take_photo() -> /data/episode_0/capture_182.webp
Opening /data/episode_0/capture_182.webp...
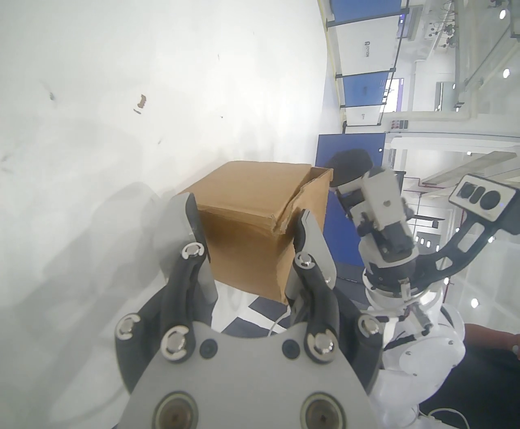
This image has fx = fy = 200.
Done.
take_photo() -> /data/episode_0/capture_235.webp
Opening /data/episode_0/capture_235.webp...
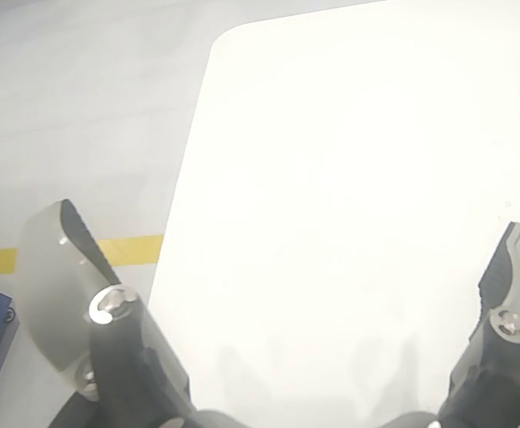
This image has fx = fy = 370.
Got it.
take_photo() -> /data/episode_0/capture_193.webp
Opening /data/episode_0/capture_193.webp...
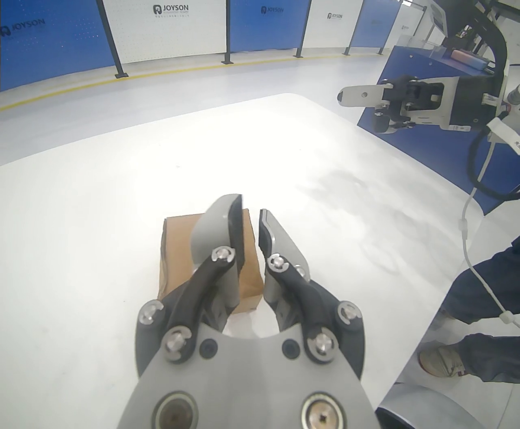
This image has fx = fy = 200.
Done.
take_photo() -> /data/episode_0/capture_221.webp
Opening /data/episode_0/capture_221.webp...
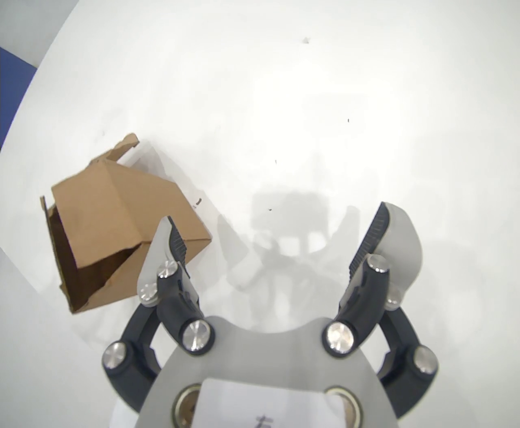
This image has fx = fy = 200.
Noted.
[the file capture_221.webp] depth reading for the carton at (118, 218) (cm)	11.6
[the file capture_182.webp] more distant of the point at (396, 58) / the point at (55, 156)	point at (396, 58)
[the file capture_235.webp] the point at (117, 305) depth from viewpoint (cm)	9.2
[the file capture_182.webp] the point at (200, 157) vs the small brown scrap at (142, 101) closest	small brown scrap at (142, 101)
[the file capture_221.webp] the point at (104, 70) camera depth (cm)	26.7
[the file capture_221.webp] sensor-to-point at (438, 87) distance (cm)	16.6
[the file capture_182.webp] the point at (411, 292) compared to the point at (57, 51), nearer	point at (57, 51)
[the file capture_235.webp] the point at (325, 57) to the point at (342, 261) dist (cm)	28.0
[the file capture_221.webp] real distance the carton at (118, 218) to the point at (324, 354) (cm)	13.0
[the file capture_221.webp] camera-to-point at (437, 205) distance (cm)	15.4
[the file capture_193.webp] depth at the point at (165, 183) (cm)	32.7
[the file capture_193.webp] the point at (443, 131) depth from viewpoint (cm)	41.6
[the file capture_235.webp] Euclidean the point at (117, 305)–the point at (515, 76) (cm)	42.6
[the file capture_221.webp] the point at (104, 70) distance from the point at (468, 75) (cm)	44.8
